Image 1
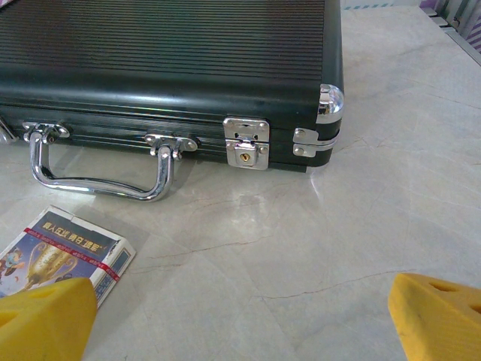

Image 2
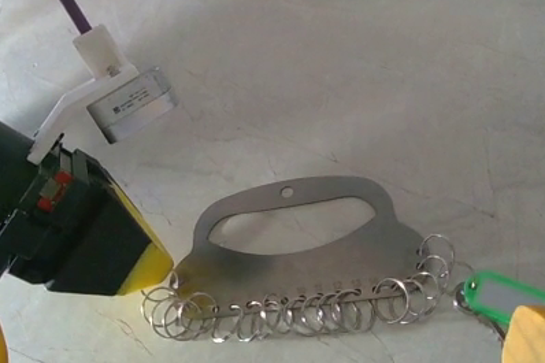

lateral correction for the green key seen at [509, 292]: right
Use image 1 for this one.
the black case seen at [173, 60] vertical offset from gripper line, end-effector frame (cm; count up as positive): 6
